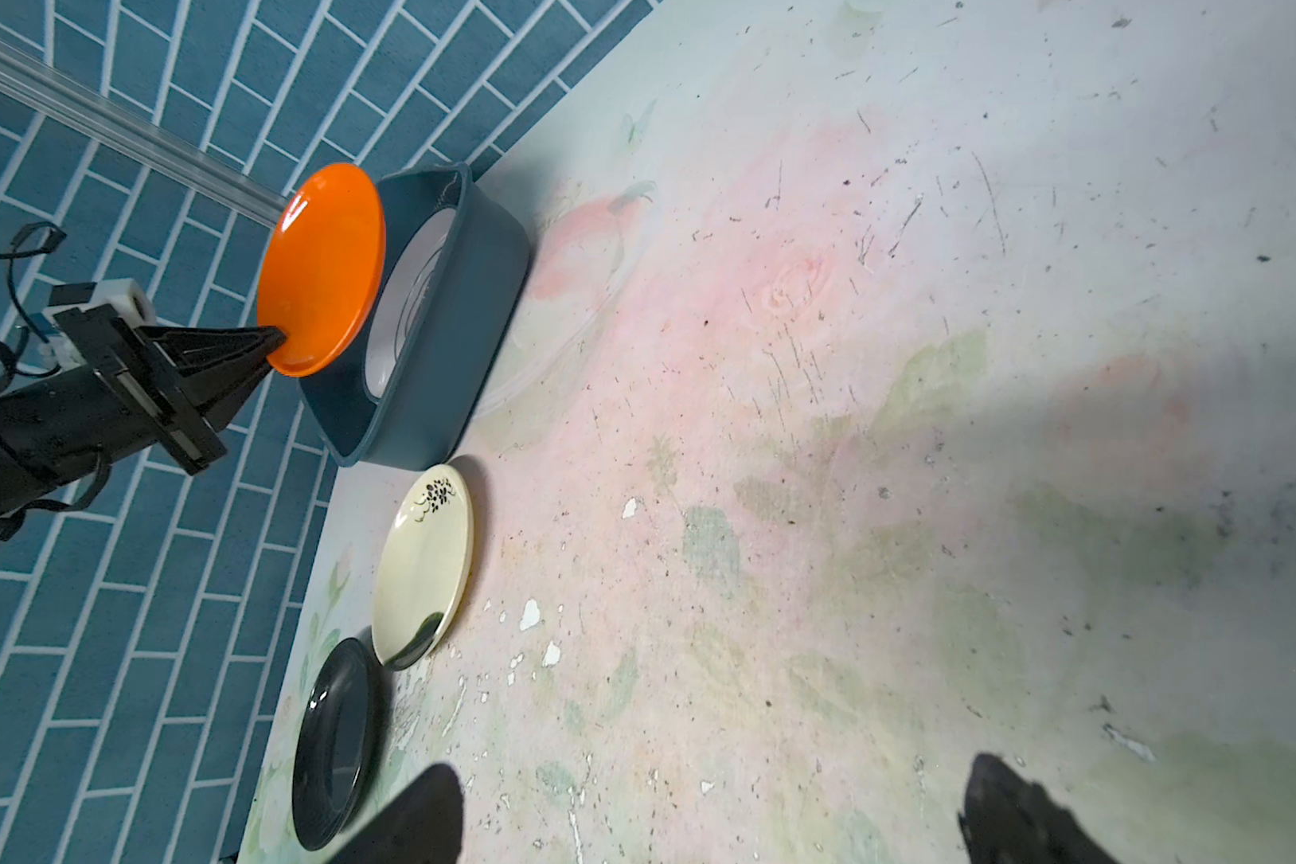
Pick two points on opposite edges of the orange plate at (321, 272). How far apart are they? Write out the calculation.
True size ≈ 14.8 cm
Opposite edges: (285, 374), (359, 168)
Size in pixels = √((359 − 285)² + (374 − 168)²) = 219 px
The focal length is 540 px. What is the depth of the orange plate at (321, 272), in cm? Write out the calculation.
Depth = focal length × true size / size in pixels = 540 × 14.8 / 219 = 36.5 cm
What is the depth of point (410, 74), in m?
0.547
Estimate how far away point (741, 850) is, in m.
0.212
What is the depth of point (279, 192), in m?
0.711
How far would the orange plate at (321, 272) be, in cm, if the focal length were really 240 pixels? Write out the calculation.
Depth = focal length × true size / size in pixels = 240 × 14.8 / 219 = 16.2 cm
